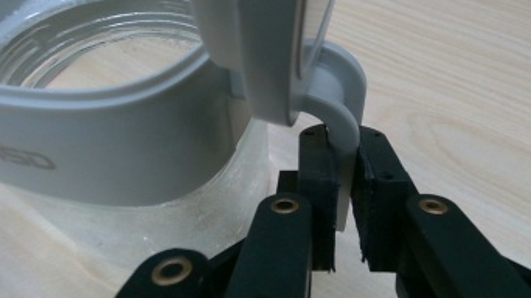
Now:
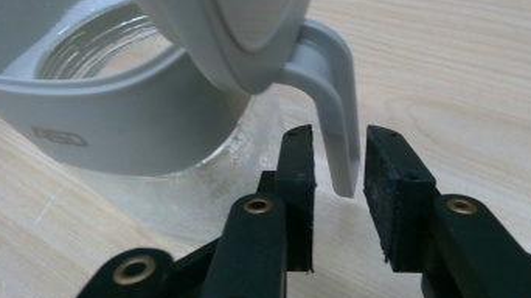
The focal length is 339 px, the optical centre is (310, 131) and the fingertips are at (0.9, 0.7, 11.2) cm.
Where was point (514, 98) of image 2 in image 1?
[527, 127]
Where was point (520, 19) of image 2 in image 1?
out of view
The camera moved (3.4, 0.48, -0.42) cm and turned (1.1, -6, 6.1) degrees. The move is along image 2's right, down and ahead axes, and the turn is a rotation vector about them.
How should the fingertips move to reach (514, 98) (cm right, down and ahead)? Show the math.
Match in image 1: (527, 127)
Lens distortion: small
With the camera's turn undone = (527, 127) rotated by (-1.1, 6, -6.1) degrees = (579, 107)
Disparity in x = 579 - 514 = 65 px
Pixels from centre = 579 - 310 = 269 px
Depth = (focal length × move right - pixels from centre × move ahead) / disparity = (339 × 3.4 - 269 × (-0.42)) / 65 = (1152.6 - (-112.98)) / 65 = 1265.58 / 65 = 19.5 cm
Right of the camera = (x - centre x) × depth / focal length = (514 - 310) × 19.5 / 339 = 11.7 cm
Down from the camera = (y - centre y) × depth / focal length = (98 - 131) × 19.5 / 339 = -1.9 cm
From the fingertips = (right, down, depth) - fingertips = (11.7, -1.9, 19.5) - (0.9, 0.7, 11.2) = (10.8, -2.6, 8.3) cm
Between the fingers? no
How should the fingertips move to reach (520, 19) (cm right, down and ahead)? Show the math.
Match in image 1: out of view, so can't triangulate
Estimated depth ≈ 23.5 cm
Right of the camera ≈ 14.8 cm
Down from the camera ≈ -7.9 cm
From the fingertips = (right, down, depth) - fingertips = (14.8, -7.9, 23.5) - (0.9, 0.7, 11.2) = (13.9, -8.6, 12.3) cm
Between the fingers? no
